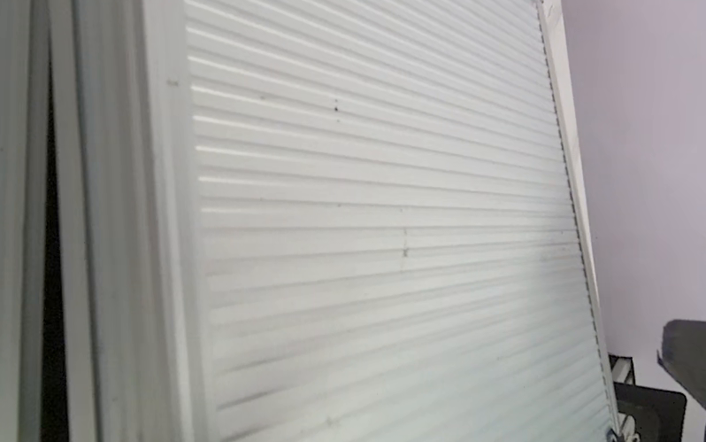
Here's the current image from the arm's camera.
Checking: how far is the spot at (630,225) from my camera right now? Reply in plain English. Roughly 56.9 centimeters.
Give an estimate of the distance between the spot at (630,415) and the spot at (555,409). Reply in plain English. Just about 10.3 centimeters.
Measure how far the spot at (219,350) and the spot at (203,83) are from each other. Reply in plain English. approx 4.5 centimeters
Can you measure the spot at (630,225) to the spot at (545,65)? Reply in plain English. It's about 34.5 centimeters.
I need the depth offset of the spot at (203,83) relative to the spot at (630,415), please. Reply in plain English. I'd say -17.5 centimeters.
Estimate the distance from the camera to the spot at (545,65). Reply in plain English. Somewhere near 28.1 centimeters.
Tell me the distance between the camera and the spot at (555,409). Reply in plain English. 20.6 centimeters, roughly.
